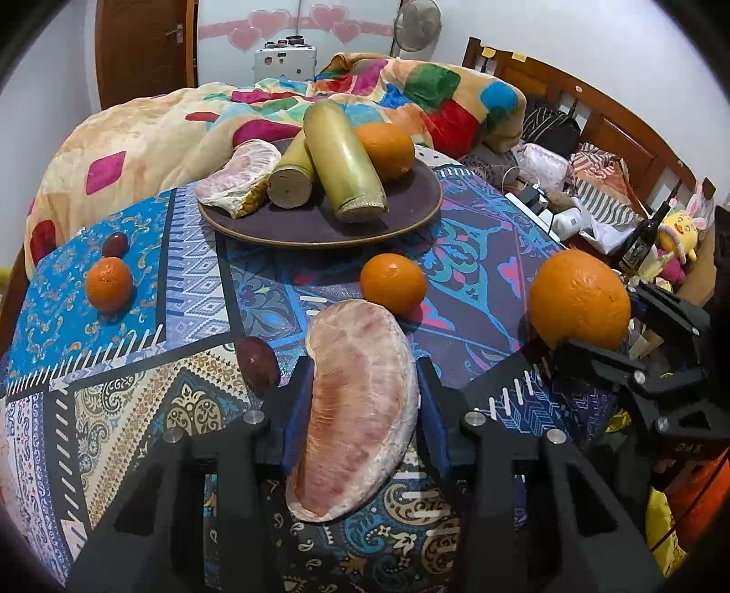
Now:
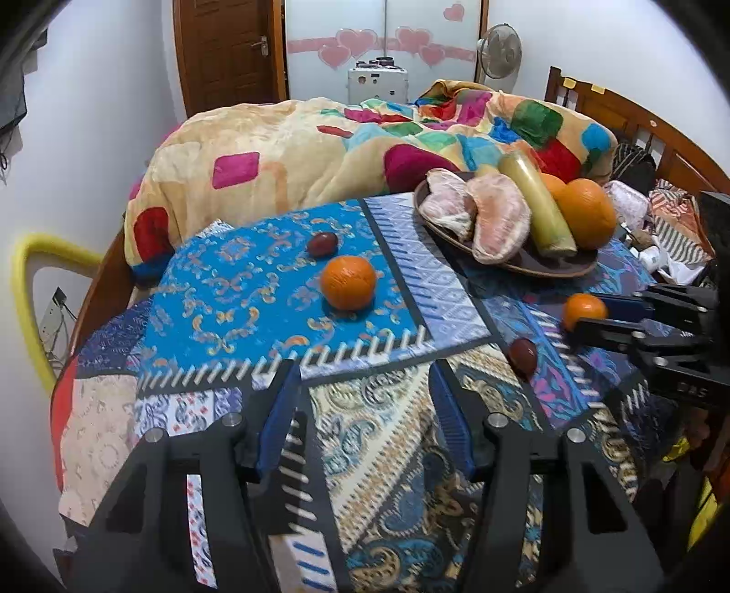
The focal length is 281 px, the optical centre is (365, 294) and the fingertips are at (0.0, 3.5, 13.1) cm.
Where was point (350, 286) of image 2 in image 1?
[96, 290]
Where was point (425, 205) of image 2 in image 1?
[200, 184]
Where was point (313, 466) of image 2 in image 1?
[73, 462]
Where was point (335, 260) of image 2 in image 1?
[95, 264]
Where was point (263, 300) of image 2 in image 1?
[66, 308]
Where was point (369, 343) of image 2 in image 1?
[117, 345]
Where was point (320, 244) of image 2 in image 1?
[109, 246]
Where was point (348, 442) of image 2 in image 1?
[91, 444]
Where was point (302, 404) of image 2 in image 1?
[69, 406]
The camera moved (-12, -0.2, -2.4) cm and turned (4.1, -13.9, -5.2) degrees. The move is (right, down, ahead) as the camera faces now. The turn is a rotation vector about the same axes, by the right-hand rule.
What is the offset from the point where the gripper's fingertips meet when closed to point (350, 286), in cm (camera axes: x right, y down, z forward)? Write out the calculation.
In image 1: (96, 290)
Lens distortion: too large to triangulate
Estimated depth ≈ 17.2 cm
Right of the camera = (x - centre x) · depth / focal length = (350 - 365) · 17.2 / 281 = -0.9 cm
Down from the camera = (y - centre y) · depth / focal length = (286 - 294) · 17.2 / 281 = -0.5 cm
From the fingertips = (right, down, depth) - fingertips = (-0.9, -0.5, 17.2) - (0.0, 3.5, 13.1) = (-0.9, -4.0, 4.1) cm
Would the fingertips close on that exact spot? no
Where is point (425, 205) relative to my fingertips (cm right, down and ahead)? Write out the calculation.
In image 1: (200, 184)
Lens distortion: too large to triangulate
Estimated depth ≈ 22.3 cm
Right of the camera ≈ 5.0 cm
Down from the camera ≈ -7.4 cm
From the fingertips = (right, down, depth) - fingertips = (5.0, -7.4, 22.3) - (0.0, 3.5, 13.1) = (5.0, -10.9, 9.2) cm
Would the fingertips close on that exact spot? no
